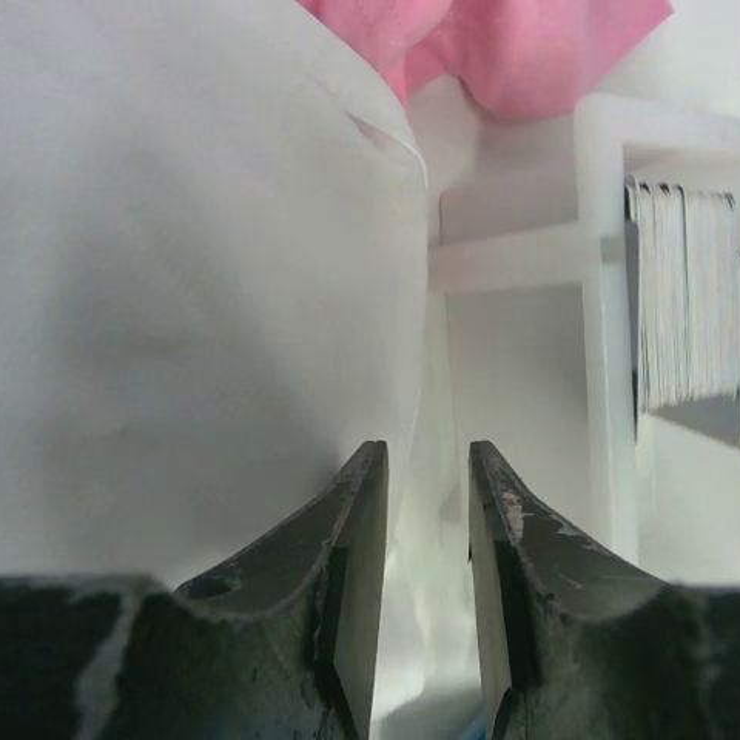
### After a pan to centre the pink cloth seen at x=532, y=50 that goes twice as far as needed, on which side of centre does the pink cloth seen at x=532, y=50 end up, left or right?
left

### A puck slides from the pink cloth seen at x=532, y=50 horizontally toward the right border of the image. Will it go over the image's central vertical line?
no

